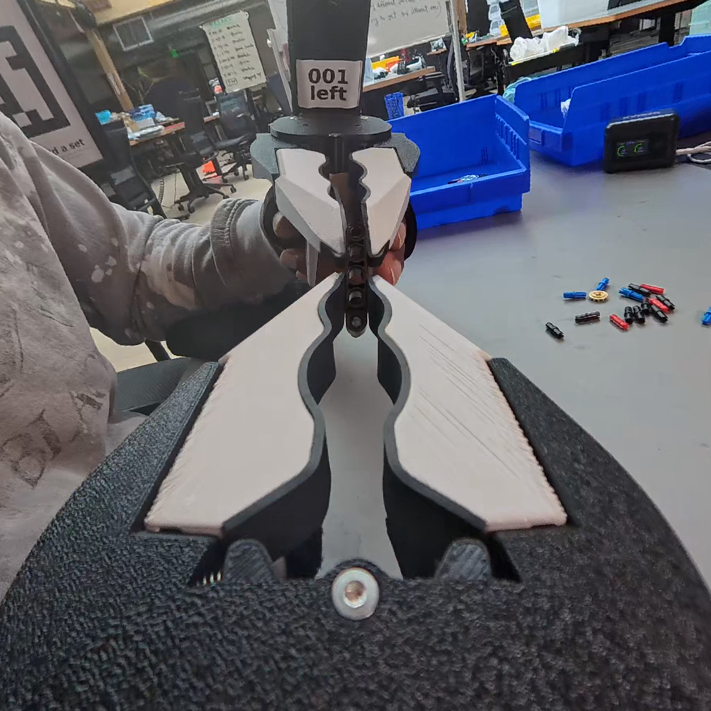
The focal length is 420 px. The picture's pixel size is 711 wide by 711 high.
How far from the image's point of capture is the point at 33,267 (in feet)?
0.887

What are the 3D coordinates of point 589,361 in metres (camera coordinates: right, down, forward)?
(0.150, 0.002, 0.271)

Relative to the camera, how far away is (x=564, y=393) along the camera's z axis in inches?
10.03

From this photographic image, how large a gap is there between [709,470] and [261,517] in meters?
0.221

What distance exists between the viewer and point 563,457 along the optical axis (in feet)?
0.246

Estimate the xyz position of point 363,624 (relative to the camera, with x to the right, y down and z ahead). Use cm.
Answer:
(0.1, 3.3, 5.6)

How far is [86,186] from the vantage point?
1.158ft

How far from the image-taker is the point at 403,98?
3.822 metres

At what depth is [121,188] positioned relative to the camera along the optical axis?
3.331m

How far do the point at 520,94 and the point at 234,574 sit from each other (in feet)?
2.749

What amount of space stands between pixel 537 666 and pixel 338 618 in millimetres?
22

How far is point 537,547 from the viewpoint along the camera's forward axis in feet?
0.207

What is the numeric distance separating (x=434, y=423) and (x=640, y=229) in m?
0.423

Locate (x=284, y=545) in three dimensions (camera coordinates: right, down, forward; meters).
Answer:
(-0.012, 0.032, 0.076)

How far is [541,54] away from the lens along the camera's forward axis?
2097mm

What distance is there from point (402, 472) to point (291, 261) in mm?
212

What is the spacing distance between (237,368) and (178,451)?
23 mm

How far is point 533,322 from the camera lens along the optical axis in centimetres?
31.8
